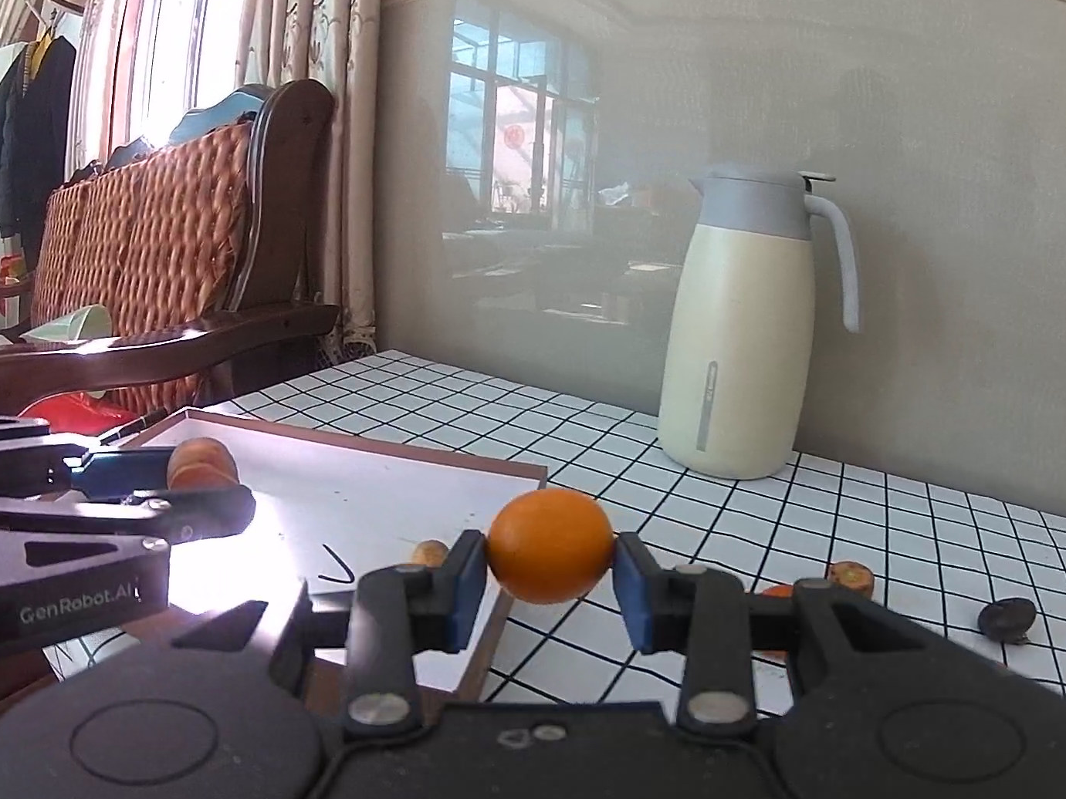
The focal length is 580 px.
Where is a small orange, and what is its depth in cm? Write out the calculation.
Pixel: (549, 541)
Endpoints: (542, 490), (558, 601)
Span in pixels = sqrt((558 - 542)^2 + (601 - 490)^2) = 112 px
Physical span: about 2.7 cm
Depth = focal length * physical span / span in pixels = 580 * 2.7 / 112 = 14.0 cm
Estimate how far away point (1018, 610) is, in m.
0.263
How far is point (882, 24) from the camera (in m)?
0.408
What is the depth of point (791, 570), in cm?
36.4
